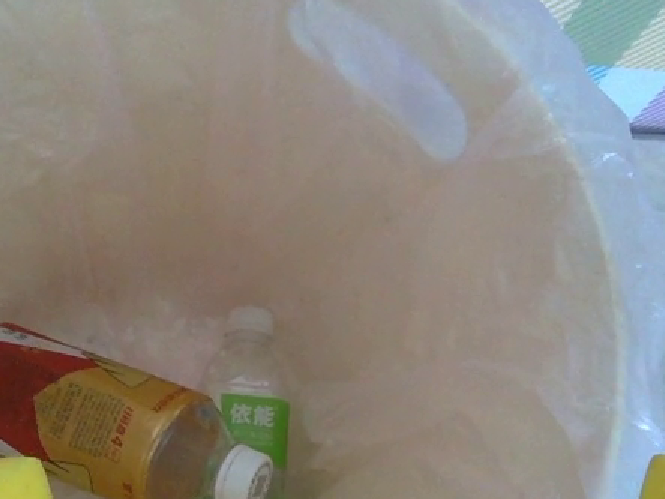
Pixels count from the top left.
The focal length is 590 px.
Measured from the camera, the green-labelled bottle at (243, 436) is 345 mm away.
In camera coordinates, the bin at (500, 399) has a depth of 177 mm.
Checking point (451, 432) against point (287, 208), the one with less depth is point (451, 432).
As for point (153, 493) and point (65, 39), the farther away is point (153, 493).
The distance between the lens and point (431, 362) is 237 mm.
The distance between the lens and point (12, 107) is 250 mm.
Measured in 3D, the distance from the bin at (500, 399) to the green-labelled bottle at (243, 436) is 207 mm.
